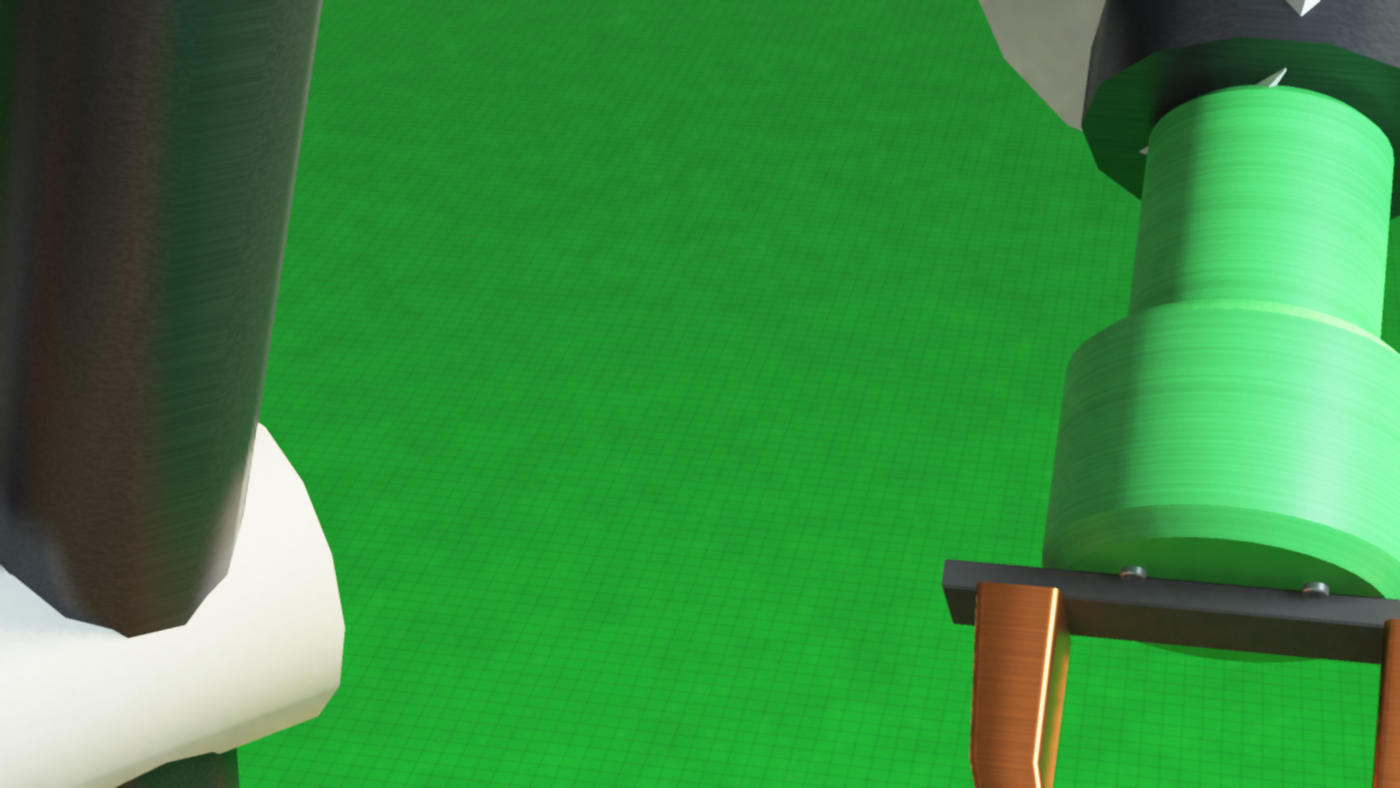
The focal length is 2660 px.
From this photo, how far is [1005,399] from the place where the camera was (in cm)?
276.7

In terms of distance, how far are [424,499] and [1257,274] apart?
6.813ft

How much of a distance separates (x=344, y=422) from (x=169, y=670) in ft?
6.437

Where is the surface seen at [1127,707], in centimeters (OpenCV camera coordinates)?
(35.9, 26.3, 223.7)

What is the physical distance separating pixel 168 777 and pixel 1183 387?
15.38 inches

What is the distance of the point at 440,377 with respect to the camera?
9.189ft

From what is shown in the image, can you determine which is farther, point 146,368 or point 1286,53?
point 146,368

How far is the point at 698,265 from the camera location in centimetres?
307.8

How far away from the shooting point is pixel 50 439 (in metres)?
0.695

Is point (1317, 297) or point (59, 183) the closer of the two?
point (1317, 297)

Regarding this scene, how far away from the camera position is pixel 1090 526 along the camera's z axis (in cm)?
50.1

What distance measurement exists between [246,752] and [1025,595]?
172.8cm

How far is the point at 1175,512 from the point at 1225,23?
0.105 m

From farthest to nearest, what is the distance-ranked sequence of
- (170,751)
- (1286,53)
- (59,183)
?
(170,751), (59,183), (1286,53)

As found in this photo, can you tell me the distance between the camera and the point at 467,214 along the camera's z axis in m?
3.211

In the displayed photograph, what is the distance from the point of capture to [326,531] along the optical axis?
2.497m

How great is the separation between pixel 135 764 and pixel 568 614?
160.5 centimetres

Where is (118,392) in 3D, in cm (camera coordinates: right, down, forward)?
(-14.9, 0.0, 68.2)

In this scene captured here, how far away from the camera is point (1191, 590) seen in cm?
50.7

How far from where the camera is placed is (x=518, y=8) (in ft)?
12.932

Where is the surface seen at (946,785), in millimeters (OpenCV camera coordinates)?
(197, 313, 2130)

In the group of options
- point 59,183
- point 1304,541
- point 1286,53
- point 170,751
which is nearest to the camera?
point 1304,541
